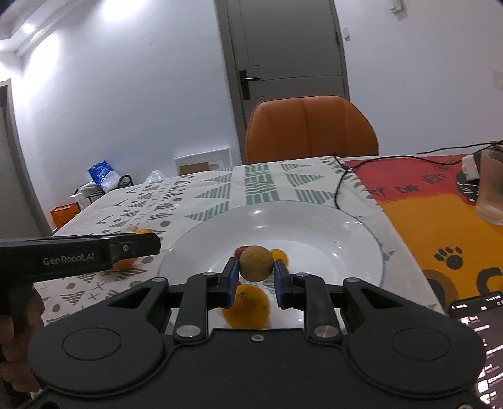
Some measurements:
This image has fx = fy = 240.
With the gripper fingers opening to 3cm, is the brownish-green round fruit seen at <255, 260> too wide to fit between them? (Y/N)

N

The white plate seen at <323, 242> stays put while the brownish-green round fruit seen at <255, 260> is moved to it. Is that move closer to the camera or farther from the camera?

farther

